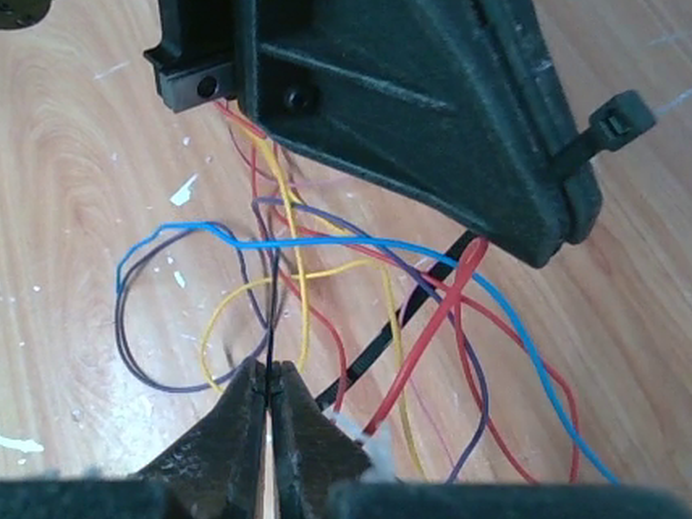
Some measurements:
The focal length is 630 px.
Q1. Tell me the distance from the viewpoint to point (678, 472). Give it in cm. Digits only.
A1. 20.8

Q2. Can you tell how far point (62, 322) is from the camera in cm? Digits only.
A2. 28.2

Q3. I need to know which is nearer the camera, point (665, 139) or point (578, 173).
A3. point (578, 173)

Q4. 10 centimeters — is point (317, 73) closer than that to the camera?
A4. no

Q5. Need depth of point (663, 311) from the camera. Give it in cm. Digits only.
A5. 22.6

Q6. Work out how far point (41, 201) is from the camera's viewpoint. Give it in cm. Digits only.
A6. 31.0

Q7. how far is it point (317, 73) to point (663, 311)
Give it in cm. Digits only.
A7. 15.0

